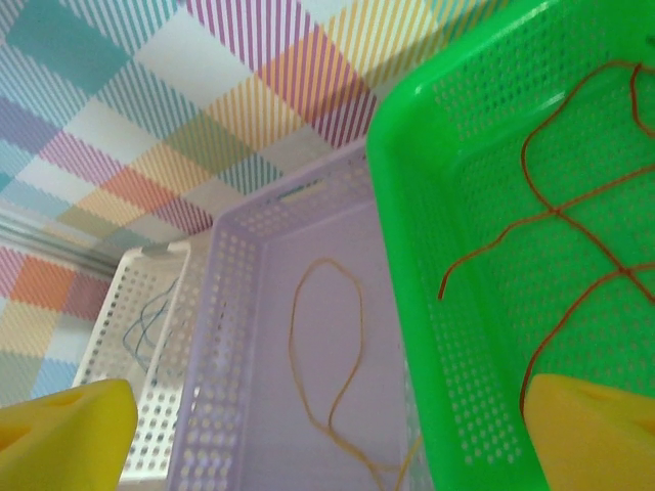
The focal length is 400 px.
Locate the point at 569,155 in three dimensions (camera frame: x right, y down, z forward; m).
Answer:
(0.208, -0.077, 0.336)

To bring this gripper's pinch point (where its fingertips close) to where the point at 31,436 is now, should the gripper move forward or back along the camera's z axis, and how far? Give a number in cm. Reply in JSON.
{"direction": "back", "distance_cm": 2.6}

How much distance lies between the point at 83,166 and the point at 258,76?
1.051 feet

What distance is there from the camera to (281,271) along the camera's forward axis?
51.3cm

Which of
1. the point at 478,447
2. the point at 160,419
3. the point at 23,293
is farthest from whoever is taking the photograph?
the point at 23,293

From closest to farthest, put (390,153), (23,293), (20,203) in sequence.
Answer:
1. (390,153)
2. (20,203)
3. (23,293)

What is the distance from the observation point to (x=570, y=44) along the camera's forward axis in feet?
1.08

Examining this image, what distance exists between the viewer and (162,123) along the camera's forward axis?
488mm

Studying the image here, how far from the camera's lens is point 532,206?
0.34 m

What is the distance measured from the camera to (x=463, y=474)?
21.8cm

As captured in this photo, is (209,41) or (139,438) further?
(139,438)

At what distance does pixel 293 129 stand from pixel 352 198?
0.11m

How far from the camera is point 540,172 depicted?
34.6 centimetres

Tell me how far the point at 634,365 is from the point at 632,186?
0.432ft

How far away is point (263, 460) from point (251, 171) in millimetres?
360

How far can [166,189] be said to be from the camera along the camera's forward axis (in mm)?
614

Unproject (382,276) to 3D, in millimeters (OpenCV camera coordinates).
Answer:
(61, 30, 412)

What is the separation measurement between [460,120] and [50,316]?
0.79 metres

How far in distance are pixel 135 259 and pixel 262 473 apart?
0.40 meters

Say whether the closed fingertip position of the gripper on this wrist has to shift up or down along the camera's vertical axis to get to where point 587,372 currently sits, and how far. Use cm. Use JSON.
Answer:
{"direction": "down", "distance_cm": 5.0}

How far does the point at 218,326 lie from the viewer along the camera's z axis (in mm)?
464

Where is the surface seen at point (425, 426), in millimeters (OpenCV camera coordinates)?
(59, 104, 232)

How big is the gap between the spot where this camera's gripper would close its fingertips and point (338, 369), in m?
0.32

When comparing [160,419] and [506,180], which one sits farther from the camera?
[160,419]

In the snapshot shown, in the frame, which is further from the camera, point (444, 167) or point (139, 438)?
point (139, 438)

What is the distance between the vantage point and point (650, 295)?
0.26m

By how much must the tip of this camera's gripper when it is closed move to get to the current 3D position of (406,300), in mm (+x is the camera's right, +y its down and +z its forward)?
(55, 1, 180)
